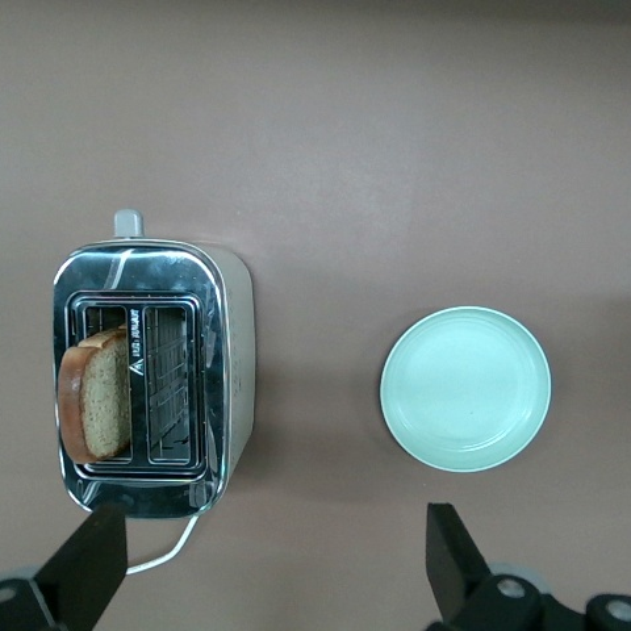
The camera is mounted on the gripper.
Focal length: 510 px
Were the toaster at (182, 296) exchanged with an item placed at the very middle of the picture, in which direction, left or right, would the item be carried? Answer in JSON.
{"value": "left"}
When the toaster at (182, 296) is dragged toward the photo's centre, which side of it trails, right or left? Answer in JSON.
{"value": "left"}
For the toast slice at (93, 408) to stay on its side of the gripper but get farther away, must it move left or right in the camera's view? Answer in JSON.
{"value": "left"}
